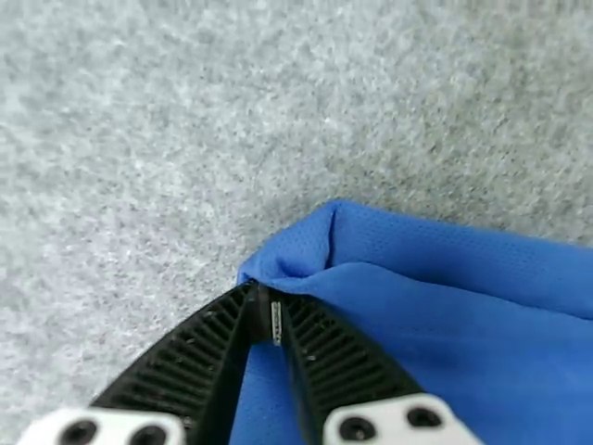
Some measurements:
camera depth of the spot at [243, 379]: 0.123 m.
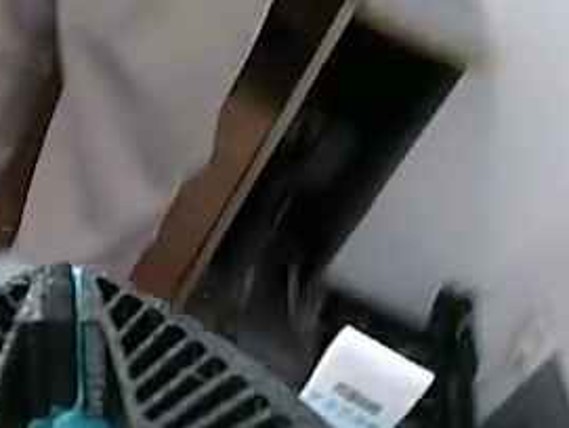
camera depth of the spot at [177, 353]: 0.110 m.
